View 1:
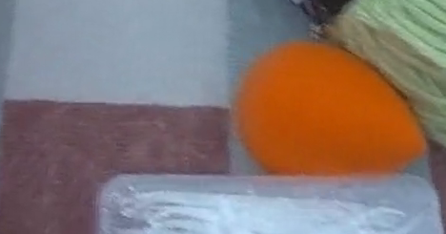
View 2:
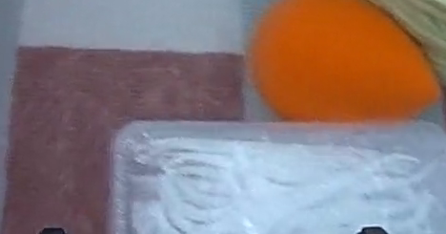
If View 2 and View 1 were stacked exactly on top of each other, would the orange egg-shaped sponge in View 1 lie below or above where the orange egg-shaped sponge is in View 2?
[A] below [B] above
[A] below

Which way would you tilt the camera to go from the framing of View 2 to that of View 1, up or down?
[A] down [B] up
[B] up

